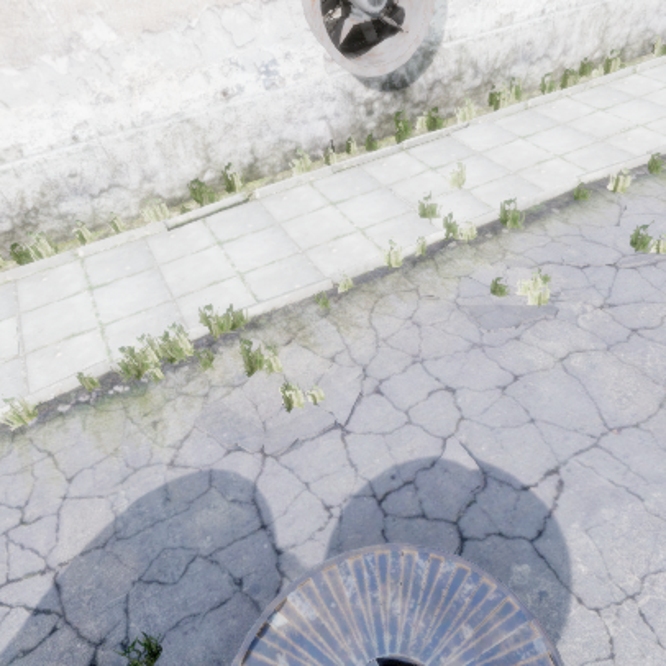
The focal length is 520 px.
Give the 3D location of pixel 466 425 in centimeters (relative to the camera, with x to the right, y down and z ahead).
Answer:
(141, 99, 530)

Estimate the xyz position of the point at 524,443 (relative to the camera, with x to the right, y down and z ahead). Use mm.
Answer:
(1933, 1124, 5020)

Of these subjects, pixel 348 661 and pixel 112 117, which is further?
pixel 112 117

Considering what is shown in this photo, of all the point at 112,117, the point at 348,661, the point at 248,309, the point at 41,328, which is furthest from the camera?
the point at 112,117

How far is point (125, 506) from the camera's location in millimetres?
5239

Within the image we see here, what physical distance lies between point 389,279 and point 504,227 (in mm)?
2085

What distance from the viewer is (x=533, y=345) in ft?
19.8

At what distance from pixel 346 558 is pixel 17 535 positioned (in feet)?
11.7

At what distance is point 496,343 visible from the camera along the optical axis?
614 cm

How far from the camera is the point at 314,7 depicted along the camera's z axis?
8522 mm

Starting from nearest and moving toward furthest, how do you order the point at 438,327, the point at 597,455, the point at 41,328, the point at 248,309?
the point at 597,455 < the point at 438,327 < the point at 248,309 < the point at 41,328

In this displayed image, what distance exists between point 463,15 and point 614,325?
7120 mm

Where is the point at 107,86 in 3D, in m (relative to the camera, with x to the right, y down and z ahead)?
(-3.25, -3.55, 8.57)

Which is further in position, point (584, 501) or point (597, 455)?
point (597, 455)

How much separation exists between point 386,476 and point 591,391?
2425mm

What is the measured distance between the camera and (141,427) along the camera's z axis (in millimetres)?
6007

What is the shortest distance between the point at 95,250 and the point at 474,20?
8.01m

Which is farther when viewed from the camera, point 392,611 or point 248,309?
point 248,309

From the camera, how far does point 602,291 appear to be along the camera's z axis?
21.5 feet

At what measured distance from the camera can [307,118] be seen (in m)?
10.1

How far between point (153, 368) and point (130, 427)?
814 mm

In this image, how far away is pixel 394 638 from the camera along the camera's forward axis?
10.1 feet

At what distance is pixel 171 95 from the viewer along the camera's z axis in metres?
8.98
